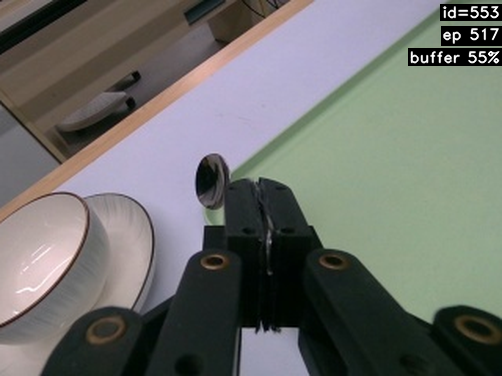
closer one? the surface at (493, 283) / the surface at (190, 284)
surface at (190, 284)
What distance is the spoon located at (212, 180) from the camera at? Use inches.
8.3
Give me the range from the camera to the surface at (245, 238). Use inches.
3.2
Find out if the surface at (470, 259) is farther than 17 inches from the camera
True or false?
false
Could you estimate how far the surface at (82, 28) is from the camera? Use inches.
46.4
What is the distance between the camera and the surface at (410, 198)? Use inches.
9.6
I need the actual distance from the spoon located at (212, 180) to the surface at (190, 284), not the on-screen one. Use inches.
5.8
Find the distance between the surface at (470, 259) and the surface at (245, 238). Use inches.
7.0
